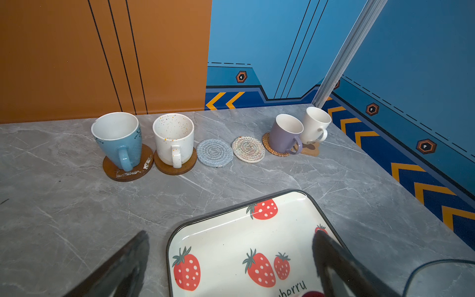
The speckled white mug @ column 174, row 127 width? roughly 8.0 cm
Give me the depth of the light blue mug @ column 116, row 131. roughly 37.3 cm
Depth estimate for the chipped brown disc coaster @ column 114, row 172, please. roughly 38.2 cm
